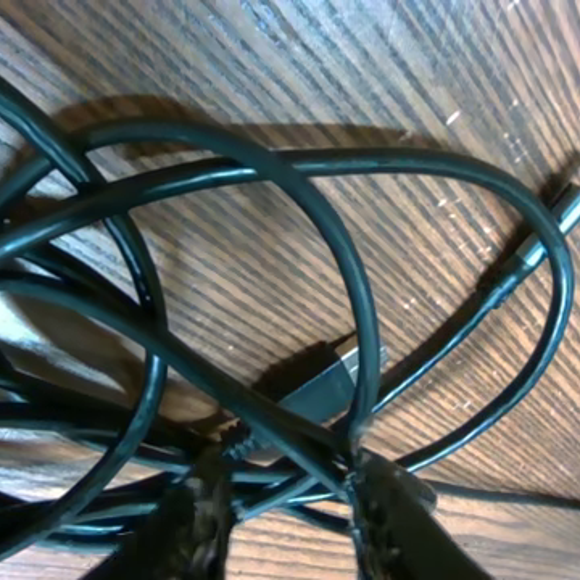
Relative to the claw's center line in the wrist camera, how far up or down is the small plug seen at x=574, y=202?
Answer:
up by 3.5 cm
How much farther forward along the approach axis is the small plug seen at x=574, y=202 than the fingertips?
Answer:
around 5.5 cm
how much do we shift the wrist sideways to center the fingers on the small plug seen at x=574, y=202
Answer:
right by 6.9 cm
